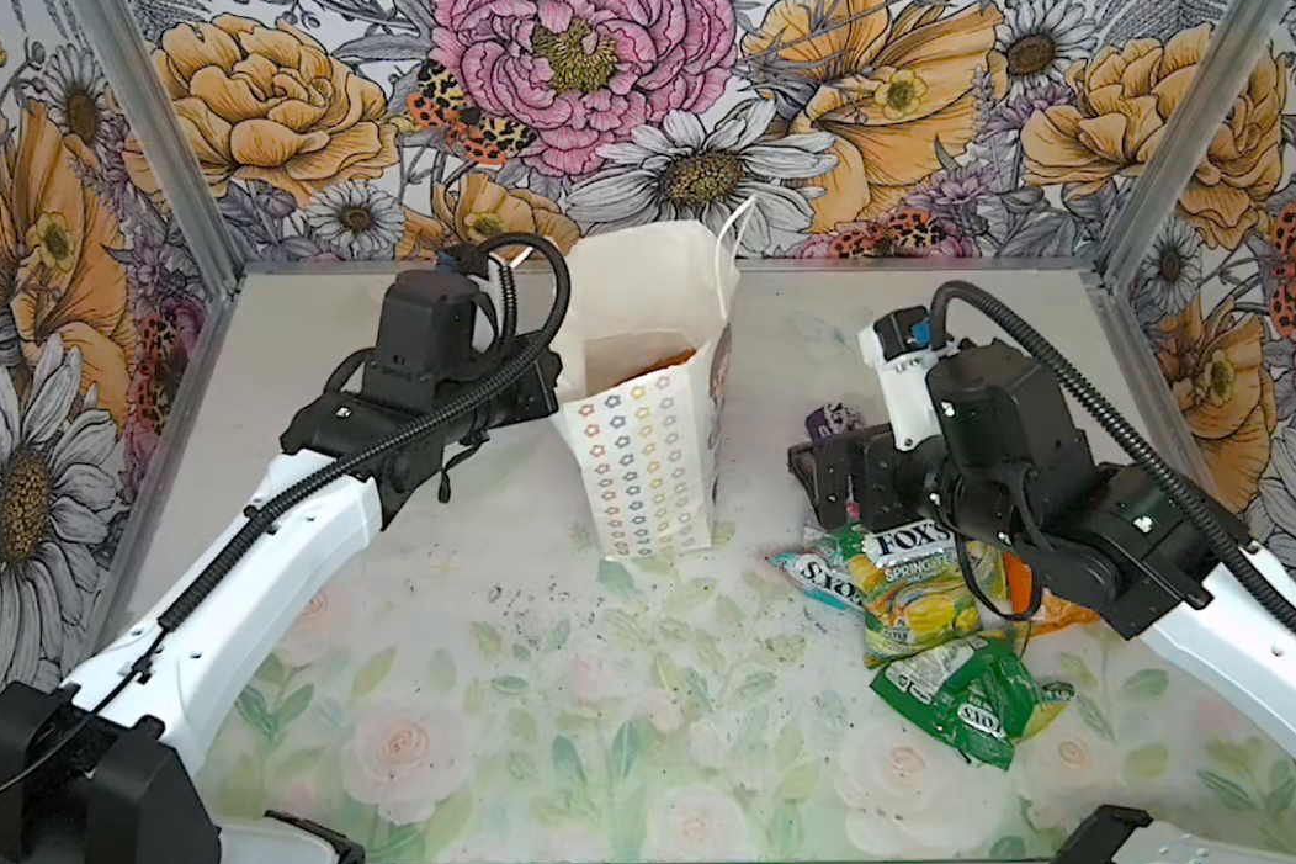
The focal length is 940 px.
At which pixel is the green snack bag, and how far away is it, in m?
(978, 696), 0.834 m
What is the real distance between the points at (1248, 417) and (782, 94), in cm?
62.5
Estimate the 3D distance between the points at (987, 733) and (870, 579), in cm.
15.9
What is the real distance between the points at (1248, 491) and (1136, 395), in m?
0.162
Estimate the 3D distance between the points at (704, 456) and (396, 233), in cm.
58.7
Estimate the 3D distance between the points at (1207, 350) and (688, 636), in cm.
70.4
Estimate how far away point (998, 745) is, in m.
0.808
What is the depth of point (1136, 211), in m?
1.182
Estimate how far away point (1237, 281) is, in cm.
104.1
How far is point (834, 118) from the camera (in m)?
1.107
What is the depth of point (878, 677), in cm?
89.0
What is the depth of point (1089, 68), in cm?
106.0
